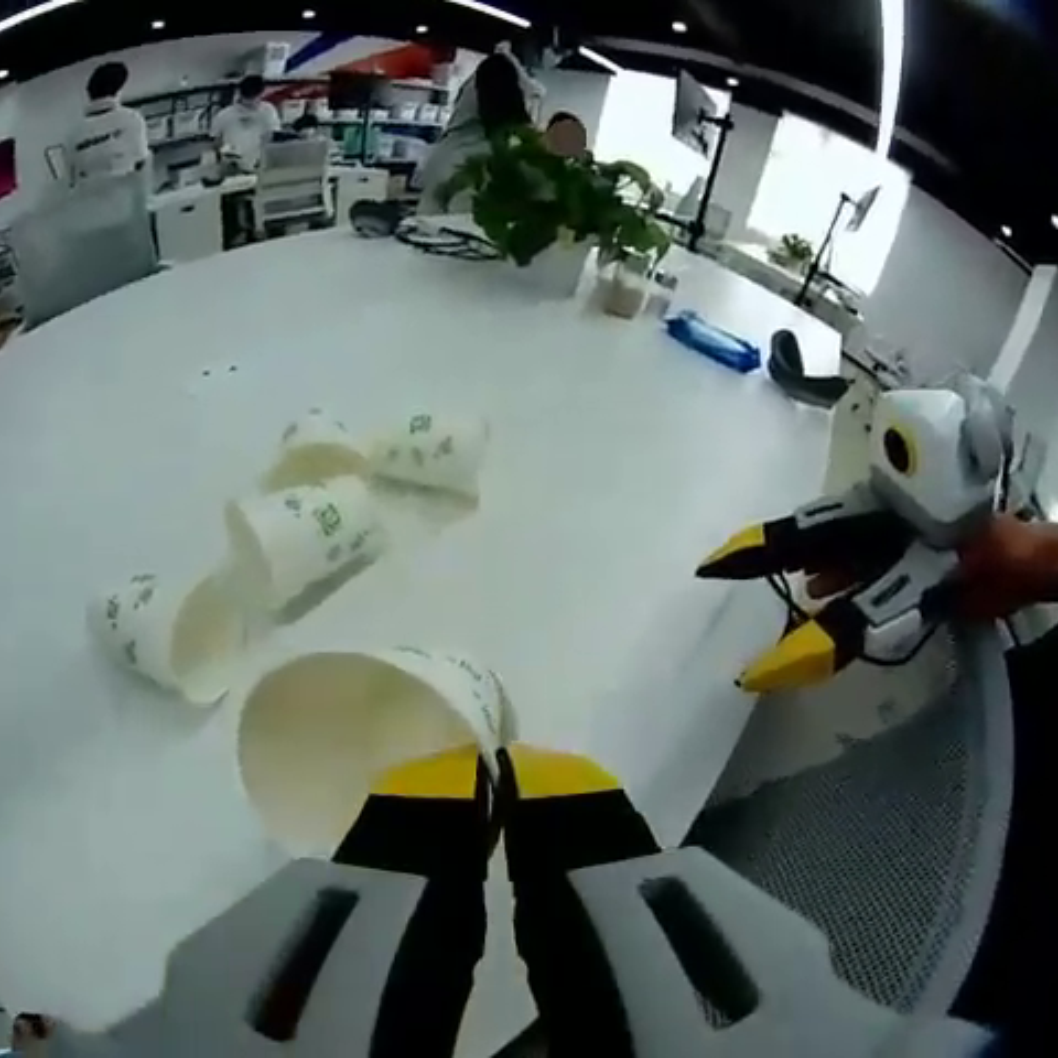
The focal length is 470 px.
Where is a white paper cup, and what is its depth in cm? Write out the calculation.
Pixel: (435, 450)
Edge pixels: (378, 440), (484, 459)
Apparent size = √((484 − 378)² + (459 − 440)²) = 108 px
True size ≈ 8.0 cm
Distance from the camera = focal length × true size ÷ apparent size = 470 × 8.0 ÷ 108 = 34.8 cm
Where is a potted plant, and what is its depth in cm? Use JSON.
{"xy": [547, 208], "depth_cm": 60.5}
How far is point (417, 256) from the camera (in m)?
0.827
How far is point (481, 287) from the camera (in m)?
0.733
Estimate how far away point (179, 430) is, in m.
0.379
